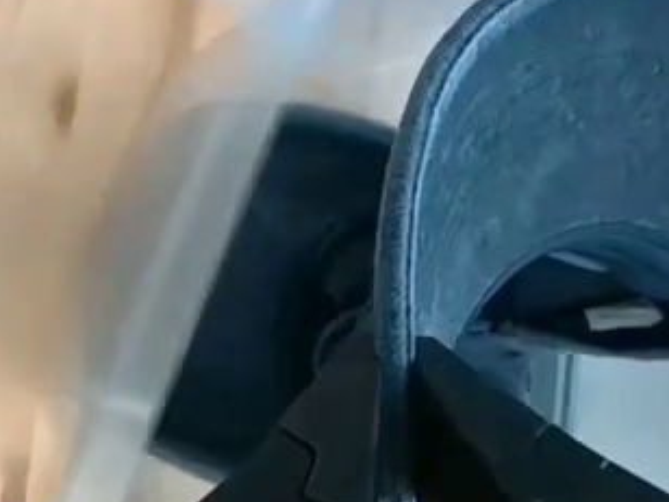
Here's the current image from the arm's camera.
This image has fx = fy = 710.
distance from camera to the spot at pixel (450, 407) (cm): 8
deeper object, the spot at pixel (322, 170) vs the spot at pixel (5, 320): spot at pixel (322, 170)
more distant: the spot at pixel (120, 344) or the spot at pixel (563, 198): spot at pixel (120, 344)
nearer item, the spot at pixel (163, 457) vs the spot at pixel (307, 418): spot at pixel (307, 418)
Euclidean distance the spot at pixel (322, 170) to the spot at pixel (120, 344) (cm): 12
